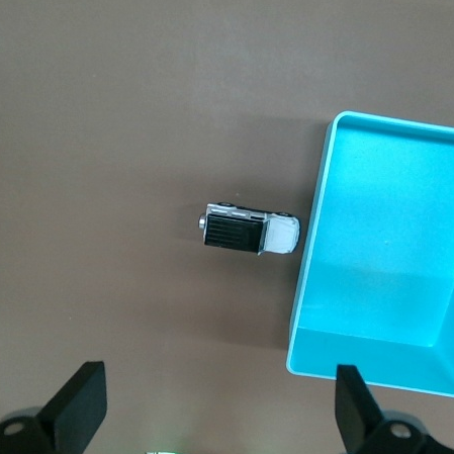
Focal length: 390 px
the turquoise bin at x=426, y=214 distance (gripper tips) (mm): 448
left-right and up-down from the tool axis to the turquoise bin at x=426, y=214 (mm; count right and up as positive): 252, 40
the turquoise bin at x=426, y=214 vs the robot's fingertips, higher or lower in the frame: higher
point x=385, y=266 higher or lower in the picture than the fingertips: higher
